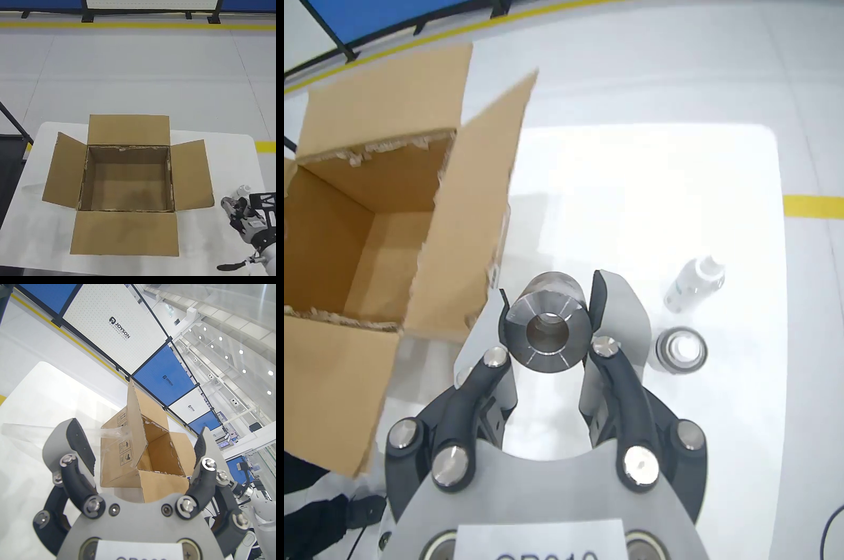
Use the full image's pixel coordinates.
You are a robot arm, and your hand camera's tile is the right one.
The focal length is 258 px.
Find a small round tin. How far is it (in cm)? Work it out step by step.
Position in the image: (680, 350)
Edge pixels: (655, 350), (707, 350)
Apparent size = 707 - 655 = 52 px
Physical size ≈ 4.4 cm
Depth = focal length * physical size / apparent size = 258 * 4.4 / 52 = 21.8 cm
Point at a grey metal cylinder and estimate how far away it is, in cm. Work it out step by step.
Position in the image: (549, 331)
Edge pixels: (504, 328), (588, 317)
Apparent size = sqrt((588 - 504)^2 + (328 - 317)^2) = 85 px
Physical size ≈ 3.3 cm
Depth = focal length * physical size / apparent size = 258 * 3.3 / 85 = 10.0 cm
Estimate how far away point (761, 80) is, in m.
1.118
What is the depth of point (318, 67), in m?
2.127
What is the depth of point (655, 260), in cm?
35.0
